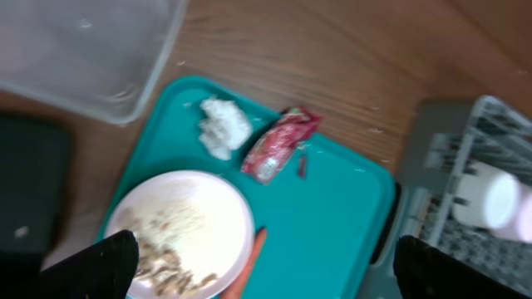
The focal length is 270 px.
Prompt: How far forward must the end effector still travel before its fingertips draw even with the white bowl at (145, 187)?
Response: 21.0 cm

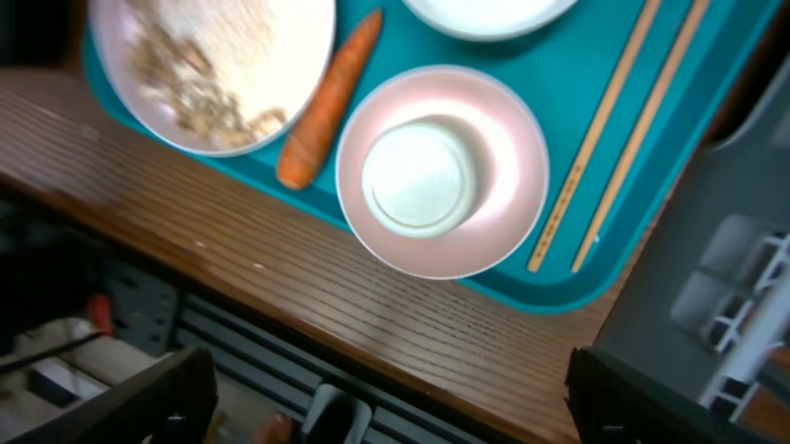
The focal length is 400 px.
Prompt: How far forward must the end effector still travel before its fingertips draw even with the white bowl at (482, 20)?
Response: 16.8 cm

